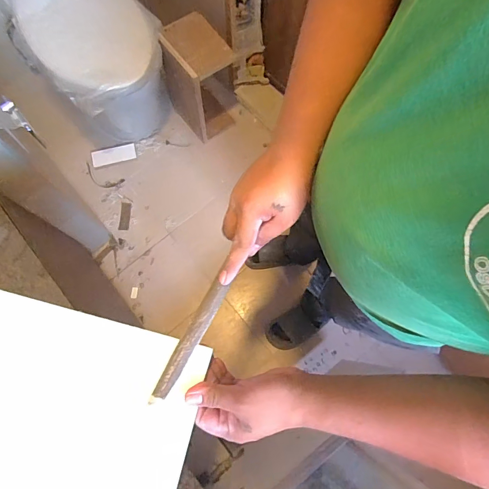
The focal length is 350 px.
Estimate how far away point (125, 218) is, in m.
1.415
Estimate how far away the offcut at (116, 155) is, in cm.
147.3
